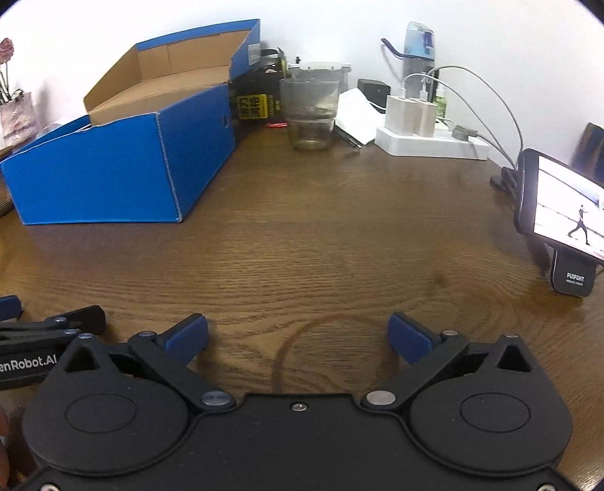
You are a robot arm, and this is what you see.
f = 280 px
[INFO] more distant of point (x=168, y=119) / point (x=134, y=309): point (x=168, y=119)
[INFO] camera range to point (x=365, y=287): 18 cm
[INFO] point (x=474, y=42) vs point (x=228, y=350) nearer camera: point (x=228, y=350)
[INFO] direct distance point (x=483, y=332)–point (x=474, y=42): 69 cm
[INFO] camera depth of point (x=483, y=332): 14 cm
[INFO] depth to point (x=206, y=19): 46 cm
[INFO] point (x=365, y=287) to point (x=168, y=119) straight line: 22 cm
